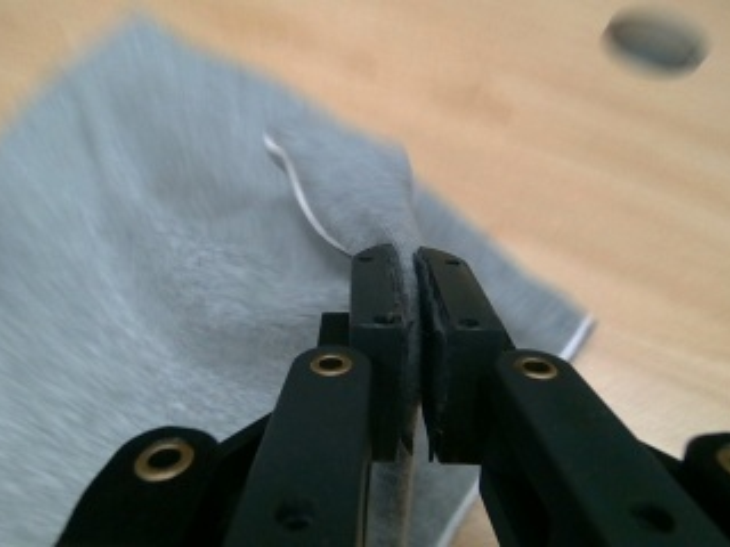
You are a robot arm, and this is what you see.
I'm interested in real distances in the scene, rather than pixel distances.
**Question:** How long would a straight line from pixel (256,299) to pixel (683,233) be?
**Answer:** 16.4 cm

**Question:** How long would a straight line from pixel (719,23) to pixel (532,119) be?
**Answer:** 13.2 cm

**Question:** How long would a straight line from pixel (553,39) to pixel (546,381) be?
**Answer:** 23.6 cm

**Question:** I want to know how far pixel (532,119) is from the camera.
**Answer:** 22.2 cm

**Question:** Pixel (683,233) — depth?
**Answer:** 19.2 cm

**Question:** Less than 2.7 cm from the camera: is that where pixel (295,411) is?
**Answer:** no

